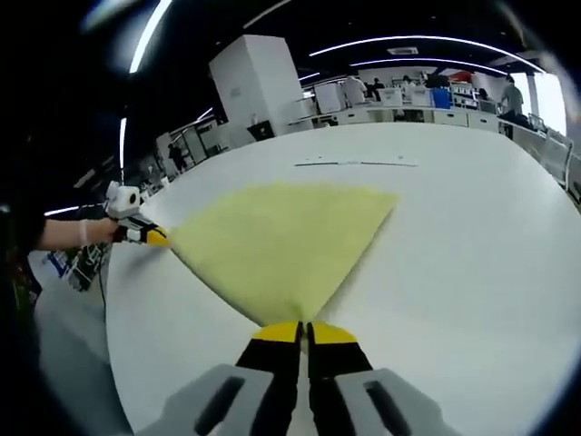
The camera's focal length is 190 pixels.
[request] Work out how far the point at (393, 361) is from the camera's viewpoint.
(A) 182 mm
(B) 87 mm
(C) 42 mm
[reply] (B) 87 mm
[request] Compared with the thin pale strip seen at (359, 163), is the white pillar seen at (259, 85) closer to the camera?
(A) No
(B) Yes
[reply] (A) No
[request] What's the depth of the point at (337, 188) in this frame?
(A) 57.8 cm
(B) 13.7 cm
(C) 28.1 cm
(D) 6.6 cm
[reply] (C) 28.1 cm
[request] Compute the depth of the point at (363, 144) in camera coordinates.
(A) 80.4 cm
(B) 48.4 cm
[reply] (B) 48.4 cm
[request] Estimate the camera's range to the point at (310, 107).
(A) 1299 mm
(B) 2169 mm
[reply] (B) 2169 mm
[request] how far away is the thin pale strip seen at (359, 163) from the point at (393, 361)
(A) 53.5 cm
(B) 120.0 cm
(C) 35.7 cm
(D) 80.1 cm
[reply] (C) 35.7 cm
